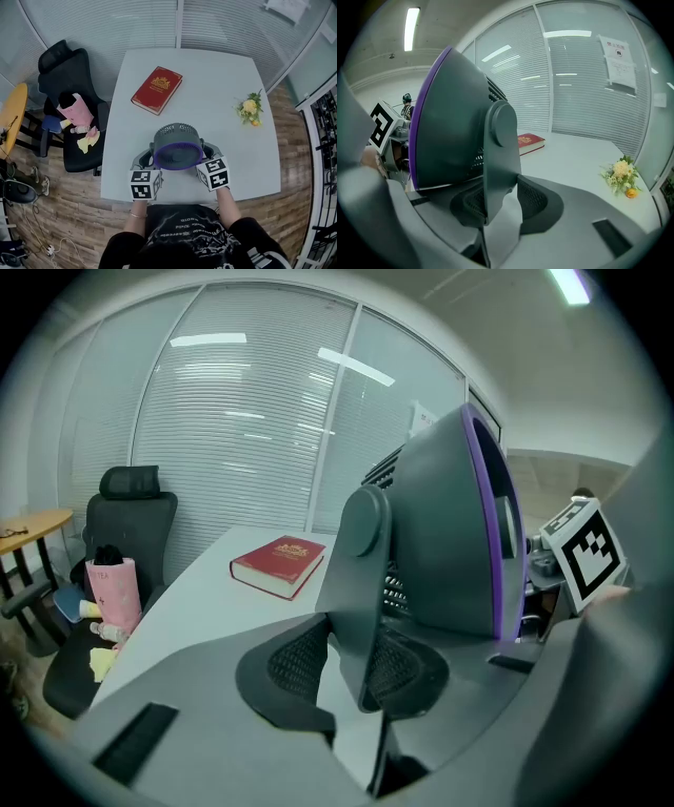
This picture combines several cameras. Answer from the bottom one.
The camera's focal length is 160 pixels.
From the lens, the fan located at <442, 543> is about 6 centimeters away.
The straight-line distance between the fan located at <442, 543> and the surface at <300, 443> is 85 centimeters.
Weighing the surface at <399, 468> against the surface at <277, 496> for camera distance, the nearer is the surface at <399, 468>.
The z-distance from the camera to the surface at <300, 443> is 72 centimeters.
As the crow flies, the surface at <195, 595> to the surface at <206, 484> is 65 centimeters.
